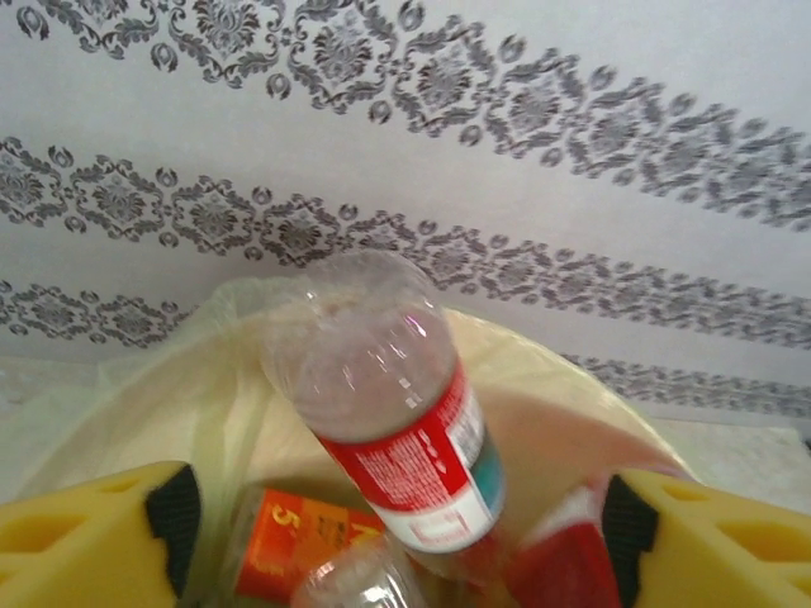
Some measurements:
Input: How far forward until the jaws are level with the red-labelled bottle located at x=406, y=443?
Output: 0.060 meters
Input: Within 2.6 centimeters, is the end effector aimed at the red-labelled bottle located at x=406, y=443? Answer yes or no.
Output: no
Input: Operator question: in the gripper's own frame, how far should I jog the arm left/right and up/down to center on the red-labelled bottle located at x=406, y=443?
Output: right 0.002 meters / down 0.042 meters
